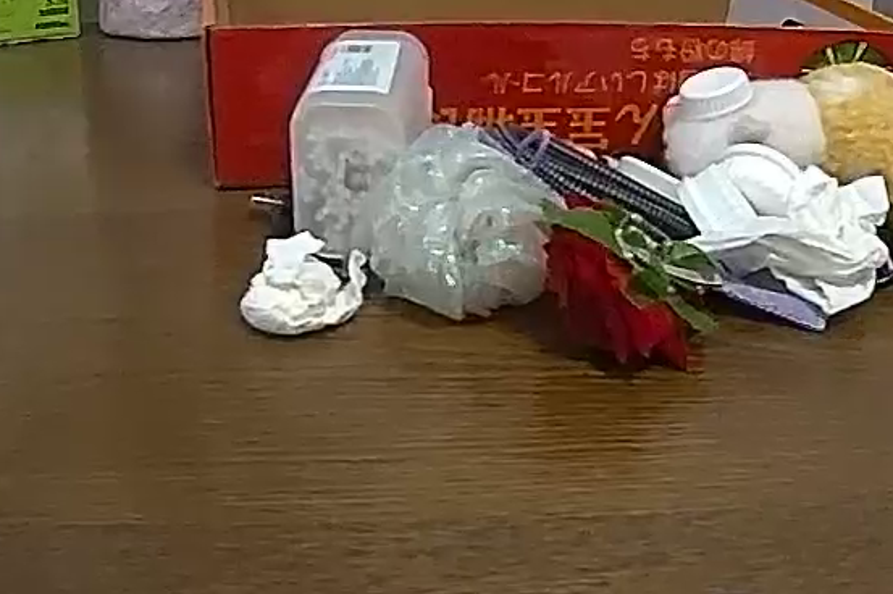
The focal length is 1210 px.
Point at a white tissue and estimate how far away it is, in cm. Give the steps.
Location: (299, 297)
Edges: (259, 272), (356, 310)
Apparent size = sqrt((356 - 259)^2 + (310 - 272)^2) = 104 px
Actual size: about 3.4 cm
Distance from the camera = focal length * actual size / apparent size = 1210 * 3.4 / 104 = 39.6 cm
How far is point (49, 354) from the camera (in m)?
0.377
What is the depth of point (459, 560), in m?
0.275
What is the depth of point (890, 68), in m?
0.502
